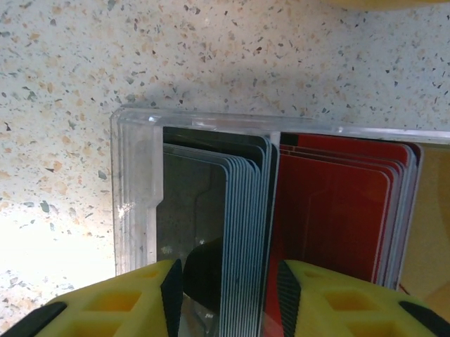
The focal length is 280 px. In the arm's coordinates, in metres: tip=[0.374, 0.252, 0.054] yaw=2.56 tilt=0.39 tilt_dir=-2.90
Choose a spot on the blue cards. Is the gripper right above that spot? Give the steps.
Blue cards: at (246, 232)
Where the gripper would land: (230, 273)
Error right in the picture: about 0.002 m
Error up in the picture: about 0.019 m
Picture right, in the arm's axes = (cos(yaw), sin(yaw)) = (cos(2.56), sin(2.56)) = (-0.836, 0.549)
Picture up, in the arm's axes = (-sin(yaw), cos(yaw)) = (-0.549, -0.836)
Move = error right * picture right + error up * picture up = 0.002 * (-0.836, 0.549) + 0.019 * (-0.549, -0.836) = (-0.012, -0.015) m
Goal = tip + move = (0.374, 0.252) + (-0.012, -0.015) = (0.362, 0.237) m
Length of the move = sqrt((-0.012)^2 + (-0.015)^2) = 0.019 m
Lined up (within 0.02 m)? 0.019 < 0.02, so yes
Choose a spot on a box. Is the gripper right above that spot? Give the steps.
Box: at (134, 190)
Where the gripper would land: (230, 273)
Error right in the picture: about -0.032 m
Error up in the picture: about 0.021 m
Picture right, in the arm's axes = (cos(yaw), sin(yaw)) = (cos(2.56), sin(2.56)) = (-0.836, 0.549)
Picture up, in the arm's axes = (-sin(yaw), cos(yaw)) = (-0.549, -0.836)
Move = error right * picture right + error up * picture up = -0.032 * (-0.836, 0.549) + 0.021 * (-0.549, -0.836) = (0.015, -0.035) m
Goal = tip + move = (0.374, 0.252) + (0.015, -0.035) = (0.389, 0.217) m
Length of the move = sqrt(0.015^2 + (-0.035)^2) = 0.038 m
Lined up (within 0.02 m)? 0.038 >= 0.02, so no
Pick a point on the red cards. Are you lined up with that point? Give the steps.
Red cards: at (330, 211)
Where the gripper would land: (230, 273)
Error right in the picture: about 0.027 m
Error up in the picture: about 0.024 m
Picture right, in the arm's axes = (cos(yaw), sin(yaw)) = (cos(2.56), sin(2.56)) = (-0.836, 0.549)
Picture up, in the arm's axes = (-sin(yaw), cos(yaw)) = (-0.549, -0.836)
Move = error right * picture right + error up * picture up = 0.027 * (-0.836, 0.549) + 0.024 * (-0.549, -0.836) = (-0.036, -0.005) m
Goal = tip + move = (0.374, 0.252) + (-0.036, -0.005) = (0.338, 0.247) m
Length of the move = sqrt((-0.036)^2 + (-0.005)^2) = 0.036 m
Lined up (within 0.02 m)? 0.036 >= 0.02, so no
